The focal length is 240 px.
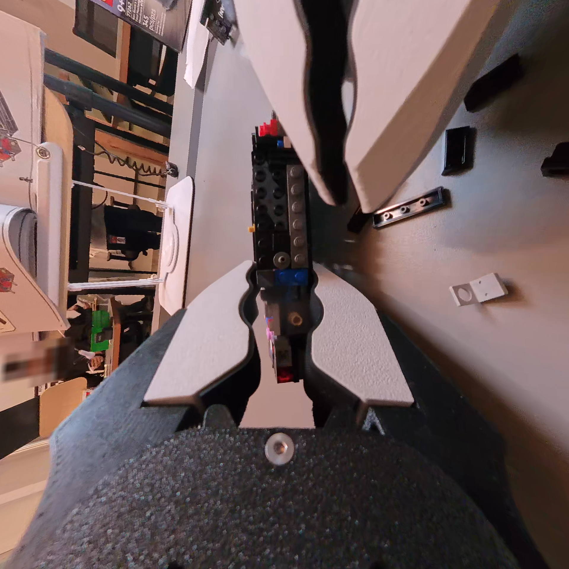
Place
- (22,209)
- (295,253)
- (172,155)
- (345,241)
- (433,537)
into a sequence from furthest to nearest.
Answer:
(172,155) > (22,209) > (345,241) > (295,253) > (433,537)

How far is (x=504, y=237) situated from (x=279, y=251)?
0.280 ft

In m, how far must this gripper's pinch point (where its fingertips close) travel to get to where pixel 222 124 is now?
0.238

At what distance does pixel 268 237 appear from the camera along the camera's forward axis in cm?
11.5

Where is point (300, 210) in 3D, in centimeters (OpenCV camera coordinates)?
(0.8, -3.5, 11.3)

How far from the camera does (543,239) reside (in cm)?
7.6

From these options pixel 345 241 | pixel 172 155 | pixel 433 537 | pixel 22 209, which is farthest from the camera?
pixel 172 155

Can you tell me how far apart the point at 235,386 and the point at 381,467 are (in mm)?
40

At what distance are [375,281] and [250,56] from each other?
0.328 feet

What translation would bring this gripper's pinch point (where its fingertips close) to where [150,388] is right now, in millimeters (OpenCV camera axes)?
(-35, 37, -80)

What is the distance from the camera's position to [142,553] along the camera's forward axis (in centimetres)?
3.7

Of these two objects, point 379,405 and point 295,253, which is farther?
point 295,253

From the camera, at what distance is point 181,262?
0.377 meters

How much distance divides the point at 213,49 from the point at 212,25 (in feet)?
0.227

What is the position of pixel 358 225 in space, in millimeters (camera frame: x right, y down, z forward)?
(39, -31, 127)

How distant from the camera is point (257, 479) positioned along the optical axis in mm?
45

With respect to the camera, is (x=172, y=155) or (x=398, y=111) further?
(x=172, y=155)

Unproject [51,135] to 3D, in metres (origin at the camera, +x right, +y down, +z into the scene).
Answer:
(-0.263, -0.168, 0.269)

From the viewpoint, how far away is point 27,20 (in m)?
2.986

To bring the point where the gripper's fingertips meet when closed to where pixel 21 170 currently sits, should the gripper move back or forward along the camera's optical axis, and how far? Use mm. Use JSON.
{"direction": "forward", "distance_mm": 117}

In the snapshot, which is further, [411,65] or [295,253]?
[295,253]

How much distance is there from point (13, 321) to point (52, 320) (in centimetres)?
4.1

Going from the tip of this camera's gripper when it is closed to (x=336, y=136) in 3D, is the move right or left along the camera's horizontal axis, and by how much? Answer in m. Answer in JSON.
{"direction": "right", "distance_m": 0.017}

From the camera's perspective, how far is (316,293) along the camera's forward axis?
0.101m

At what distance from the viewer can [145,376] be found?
67 millimetres

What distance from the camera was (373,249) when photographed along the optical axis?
0.405 ft

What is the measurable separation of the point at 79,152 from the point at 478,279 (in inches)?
64.16
